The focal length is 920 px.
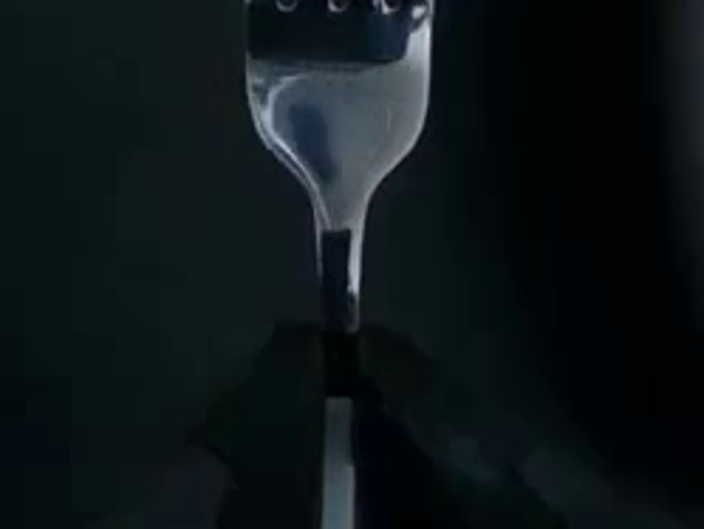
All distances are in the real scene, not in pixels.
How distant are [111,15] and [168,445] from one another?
82 mm

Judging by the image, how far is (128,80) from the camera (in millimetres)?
168

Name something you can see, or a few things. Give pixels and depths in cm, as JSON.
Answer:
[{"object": "fork", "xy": [337, 123], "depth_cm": 10.9}]

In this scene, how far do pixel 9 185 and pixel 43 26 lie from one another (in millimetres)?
29

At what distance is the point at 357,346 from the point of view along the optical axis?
99 mm

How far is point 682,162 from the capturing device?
25.7cm

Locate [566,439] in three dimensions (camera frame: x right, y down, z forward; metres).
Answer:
(0.052, 0.043, 0.235)

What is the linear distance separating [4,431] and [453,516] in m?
0.11

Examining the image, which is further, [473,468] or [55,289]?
[55,289]

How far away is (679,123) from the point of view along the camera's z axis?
25.6 centimetres

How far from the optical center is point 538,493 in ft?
0.23

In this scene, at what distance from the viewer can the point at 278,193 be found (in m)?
0.19

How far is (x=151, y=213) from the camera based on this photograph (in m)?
0.17

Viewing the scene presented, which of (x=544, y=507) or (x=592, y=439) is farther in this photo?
(x=592, y=439)

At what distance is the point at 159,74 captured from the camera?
0.563 ft

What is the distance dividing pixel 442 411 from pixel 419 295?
4.93 inches

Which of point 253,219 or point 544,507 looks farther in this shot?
point 253,219

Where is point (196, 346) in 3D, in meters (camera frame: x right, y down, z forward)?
(-0.031, 0.016, 0.178)
